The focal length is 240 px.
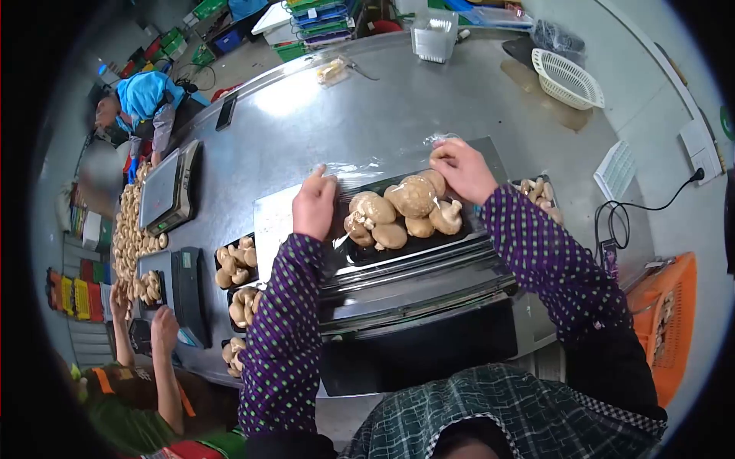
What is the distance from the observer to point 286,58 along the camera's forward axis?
69.98 inches

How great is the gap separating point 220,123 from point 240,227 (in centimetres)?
49.8

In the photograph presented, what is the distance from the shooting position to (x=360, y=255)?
36.5 cm

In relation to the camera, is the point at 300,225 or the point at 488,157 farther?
the point at 488,157

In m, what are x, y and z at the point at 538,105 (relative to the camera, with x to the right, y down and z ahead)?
(0.514, -0.399, 0.604)

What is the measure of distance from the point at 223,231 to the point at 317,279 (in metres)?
0.509

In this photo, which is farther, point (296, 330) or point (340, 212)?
point (340, 212)

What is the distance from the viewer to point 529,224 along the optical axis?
0.279 m

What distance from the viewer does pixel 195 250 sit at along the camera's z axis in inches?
23.59

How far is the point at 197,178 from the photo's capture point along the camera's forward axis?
657mm

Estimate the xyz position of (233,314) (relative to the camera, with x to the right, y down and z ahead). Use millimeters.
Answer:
(-396, 237, 479)

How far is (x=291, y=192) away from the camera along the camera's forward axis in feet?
1.416

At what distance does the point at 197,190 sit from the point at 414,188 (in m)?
0.817

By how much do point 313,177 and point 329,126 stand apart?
0.359m

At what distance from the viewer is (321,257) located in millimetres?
321

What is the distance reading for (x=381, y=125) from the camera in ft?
2.050

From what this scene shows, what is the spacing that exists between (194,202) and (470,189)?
0.881 meters

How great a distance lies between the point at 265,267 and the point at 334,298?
0.143 meters

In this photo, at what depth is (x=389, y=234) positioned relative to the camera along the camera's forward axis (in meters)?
0.337

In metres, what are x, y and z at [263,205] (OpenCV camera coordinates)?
(-0.246, -0.035, 0.424)
